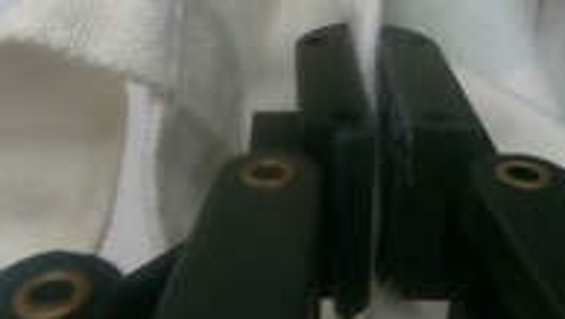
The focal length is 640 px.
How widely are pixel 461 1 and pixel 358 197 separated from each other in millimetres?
56

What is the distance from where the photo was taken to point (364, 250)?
0.278ft

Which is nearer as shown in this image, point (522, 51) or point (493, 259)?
point (493, 259)

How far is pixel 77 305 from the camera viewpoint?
0.204 feet

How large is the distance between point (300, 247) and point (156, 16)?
4.0 centimetres

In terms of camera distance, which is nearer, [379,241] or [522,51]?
[379,241]

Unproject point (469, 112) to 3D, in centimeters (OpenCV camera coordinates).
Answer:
(2.5, -0.6, 8.2)

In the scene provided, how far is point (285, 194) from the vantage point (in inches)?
2.87

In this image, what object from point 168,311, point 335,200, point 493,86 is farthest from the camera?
point 493,86

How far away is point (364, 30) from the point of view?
0.10 meters

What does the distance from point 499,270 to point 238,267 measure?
0.090ft

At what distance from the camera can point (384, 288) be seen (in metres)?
0.09

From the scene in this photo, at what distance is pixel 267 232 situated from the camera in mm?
67

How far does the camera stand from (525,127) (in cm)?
9.9

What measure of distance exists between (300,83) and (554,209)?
41mm

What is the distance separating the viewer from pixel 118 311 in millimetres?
64

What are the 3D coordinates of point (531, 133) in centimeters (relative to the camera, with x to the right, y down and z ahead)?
(4.0, -0.4, 9.9)

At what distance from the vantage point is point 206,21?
3.69 inches

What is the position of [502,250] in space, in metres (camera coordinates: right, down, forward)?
(0.023, 0.009, 0.065)

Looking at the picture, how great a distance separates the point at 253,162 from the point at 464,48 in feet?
0.18

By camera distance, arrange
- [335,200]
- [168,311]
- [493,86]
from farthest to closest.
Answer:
[493,86] → [335,200] → [168,311]
